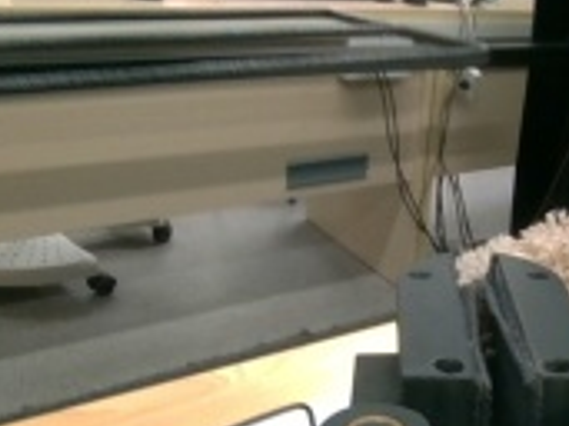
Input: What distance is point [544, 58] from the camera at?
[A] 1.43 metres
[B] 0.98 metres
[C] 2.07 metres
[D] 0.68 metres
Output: A
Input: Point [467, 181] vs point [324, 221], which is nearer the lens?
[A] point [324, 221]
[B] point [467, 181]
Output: B
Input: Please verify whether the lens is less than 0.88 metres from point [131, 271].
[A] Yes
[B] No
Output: B
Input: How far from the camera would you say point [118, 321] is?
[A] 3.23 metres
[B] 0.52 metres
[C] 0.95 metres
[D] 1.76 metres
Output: D
